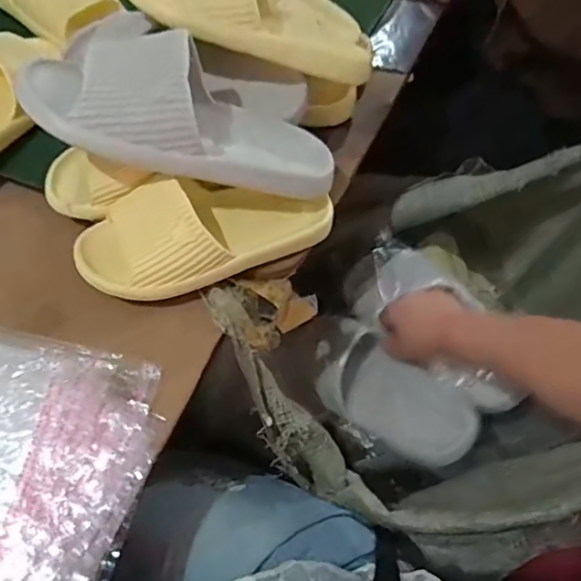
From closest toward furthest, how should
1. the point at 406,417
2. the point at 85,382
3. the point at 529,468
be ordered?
the point at 85,382 < the point at 529,468 < the point at 406,417

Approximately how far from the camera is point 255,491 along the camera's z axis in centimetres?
56.3

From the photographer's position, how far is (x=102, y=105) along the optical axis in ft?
1.621

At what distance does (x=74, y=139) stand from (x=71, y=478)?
0.927 ft

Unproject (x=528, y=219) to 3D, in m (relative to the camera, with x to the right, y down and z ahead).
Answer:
(0.359, -0.096, 0.884)

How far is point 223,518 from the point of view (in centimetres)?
54.0

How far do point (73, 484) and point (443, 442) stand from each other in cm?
39.2

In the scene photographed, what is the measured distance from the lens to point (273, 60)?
596mm

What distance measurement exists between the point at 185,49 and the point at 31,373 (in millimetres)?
301

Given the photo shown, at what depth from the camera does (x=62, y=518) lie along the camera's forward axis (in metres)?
0.393

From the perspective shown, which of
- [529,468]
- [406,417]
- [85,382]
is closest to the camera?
[85,382]

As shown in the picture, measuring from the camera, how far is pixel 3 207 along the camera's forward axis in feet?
1.977

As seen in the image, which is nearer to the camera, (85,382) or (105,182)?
(85,382)

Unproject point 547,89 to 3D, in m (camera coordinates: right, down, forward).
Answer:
(0.358, -0.267, 0.853)

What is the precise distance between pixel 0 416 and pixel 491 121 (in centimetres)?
80.0

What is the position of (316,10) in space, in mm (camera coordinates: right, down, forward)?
(28, -306, 700)

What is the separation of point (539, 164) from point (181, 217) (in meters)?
0.471

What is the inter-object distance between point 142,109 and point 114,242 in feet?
0.390

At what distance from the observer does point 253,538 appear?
538 millimetres

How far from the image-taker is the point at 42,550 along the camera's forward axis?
37.9cm

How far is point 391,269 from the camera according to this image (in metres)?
0.722

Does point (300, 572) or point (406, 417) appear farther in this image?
point (406, 417)
